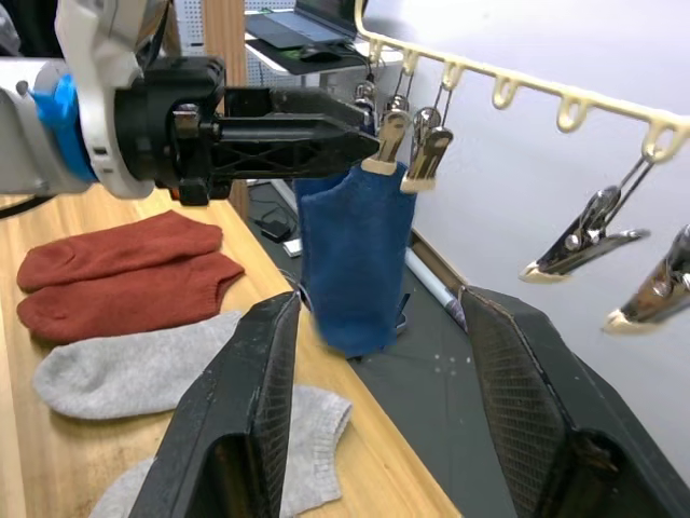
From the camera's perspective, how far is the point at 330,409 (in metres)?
0.344

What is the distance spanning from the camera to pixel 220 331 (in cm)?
40.0

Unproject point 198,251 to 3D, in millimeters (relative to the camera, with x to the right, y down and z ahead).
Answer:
(-161, -4, 463)

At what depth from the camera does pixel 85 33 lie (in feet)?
0.486

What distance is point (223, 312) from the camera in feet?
1.373

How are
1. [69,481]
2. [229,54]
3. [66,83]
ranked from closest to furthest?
[66,83], [69,481], [229,54]

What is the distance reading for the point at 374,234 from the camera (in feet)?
1.044

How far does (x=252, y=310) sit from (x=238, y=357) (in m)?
0.017

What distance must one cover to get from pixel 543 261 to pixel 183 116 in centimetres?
19.6

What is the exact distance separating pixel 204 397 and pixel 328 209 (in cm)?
25.0

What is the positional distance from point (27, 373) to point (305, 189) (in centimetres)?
28.7

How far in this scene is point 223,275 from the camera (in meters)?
0.442

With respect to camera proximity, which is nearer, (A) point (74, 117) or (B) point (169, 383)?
(A) point (74, 117)

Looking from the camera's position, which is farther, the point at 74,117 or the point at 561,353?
the point at 74,117

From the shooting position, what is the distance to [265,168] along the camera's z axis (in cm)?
18.9

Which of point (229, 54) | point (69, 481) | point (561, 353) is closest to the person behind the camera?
point (561, 353)

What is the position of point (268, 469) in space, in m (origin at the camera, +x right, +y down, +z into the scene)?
(-0.012, 0.034, 0.065)

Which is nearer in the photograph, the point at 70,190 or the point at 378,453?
the point at 70,190

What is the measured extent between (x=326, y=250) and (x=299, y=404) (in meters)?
0.132

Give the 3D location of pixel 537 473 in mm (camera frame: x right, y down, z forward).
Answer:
(31, 35, 67)

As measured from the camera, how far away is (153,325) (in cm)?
39.8

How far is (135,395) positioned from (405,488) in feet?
0.743

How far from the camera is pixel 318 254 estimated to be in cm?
34.4
